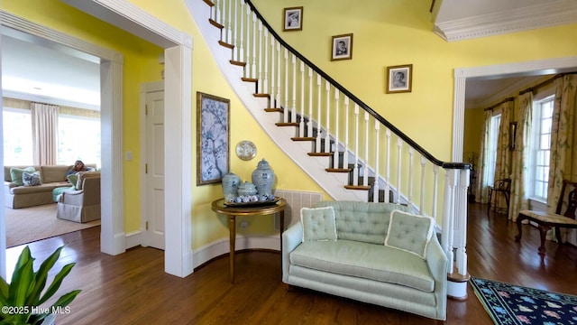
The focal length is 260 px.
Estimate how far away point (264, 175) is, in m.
2.80
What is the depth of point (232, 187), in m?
2.75
